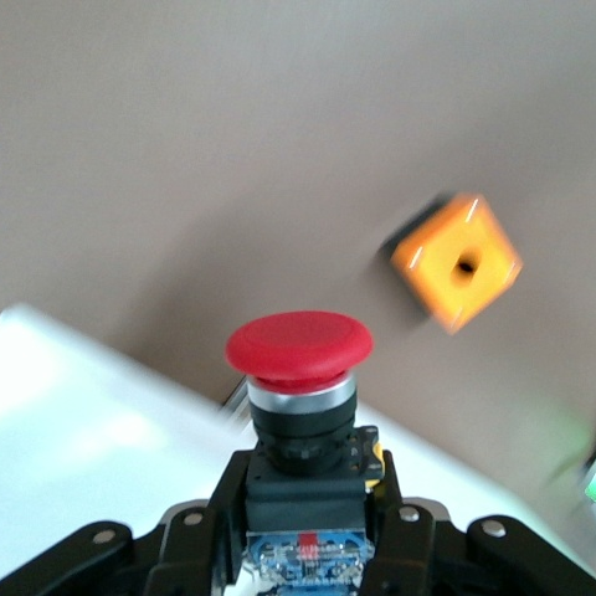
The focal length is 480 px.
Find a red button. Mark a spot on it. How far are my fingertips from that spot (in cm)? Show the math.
Where the fingertips would meet: at (311, 474), depth ≈ 16.4 cm
Red button: at (303, 350), depth ≈ 12.3 cm
Ahead = object depth − fingertip depth = 12.3 − 16.4 = -4.1 cm
Right of the fingertips ≈ 0.1 cm
Down from the fingertips ≈ -4.7 cm
Total distance = √(ahead² + right² + down²) = √((-4.1)² + 0.1² + (-4.7)²) = 6.2 cm
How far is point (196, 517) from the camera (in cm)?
11.7
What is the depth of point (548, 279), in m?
0.493
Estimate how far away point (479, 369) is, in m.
0.505
